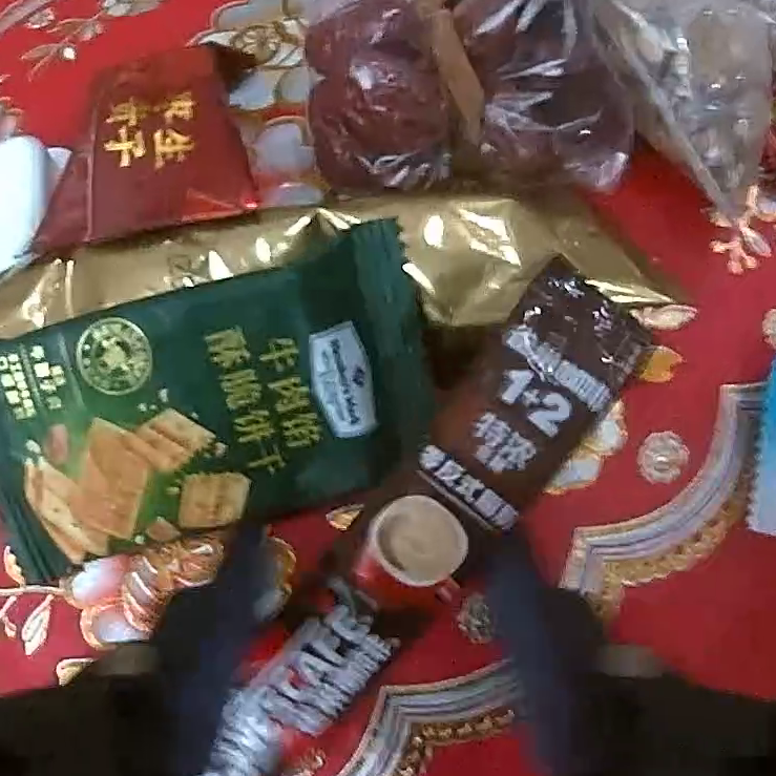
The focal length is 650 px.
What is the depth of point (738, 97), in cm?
13.4
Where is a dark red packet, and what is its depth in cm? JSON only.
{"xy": [160, 151], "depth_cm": 13.1}
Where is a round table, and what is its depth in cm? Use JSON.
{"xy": [665, 733], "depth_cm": 6.4}
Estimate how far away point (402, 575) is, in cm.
10.7
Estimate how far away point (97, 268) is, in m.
0.121
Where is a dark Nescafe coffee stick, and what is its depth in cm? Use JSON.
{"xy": [469, 478], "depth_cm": 10.7}
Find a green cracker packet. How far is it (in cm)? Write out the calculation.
Location: (196, 415)
Edges: (162, 293), (234, 522)
Size in the image = sqrt((234 - 162)**2 + (522 - 293)**2) = 240 px
Physical size ~ 4.5 cm
Distance from the camera = focal length * physical size / size in the image = 650 * 4.5 / 240 = 12.2 cm
